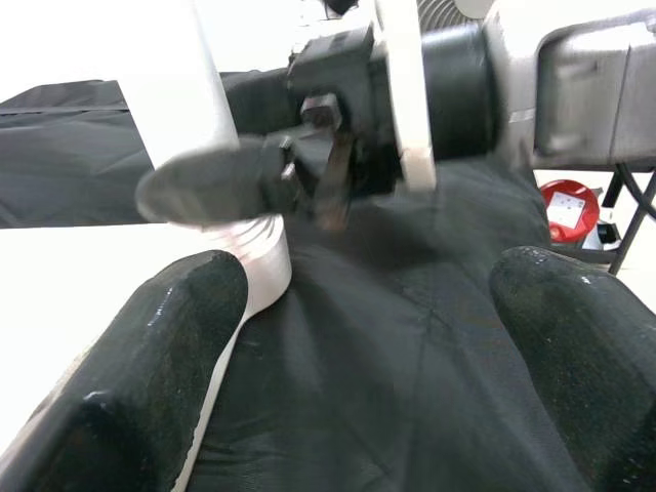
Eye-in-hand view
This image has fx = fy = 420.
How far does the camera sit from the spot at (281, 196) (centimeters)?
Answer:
13.9cm
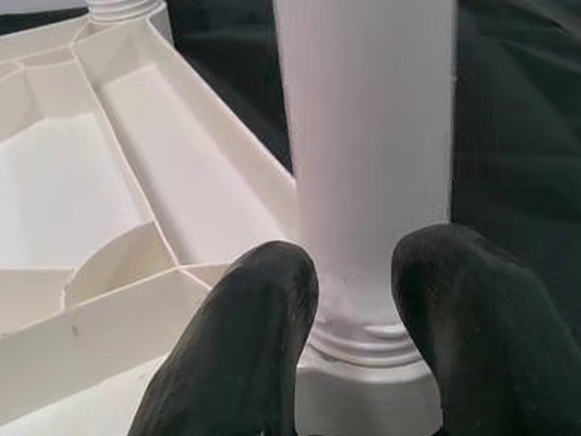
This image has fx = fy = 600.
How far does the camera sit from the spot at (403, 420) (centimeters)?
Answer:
15.2cm
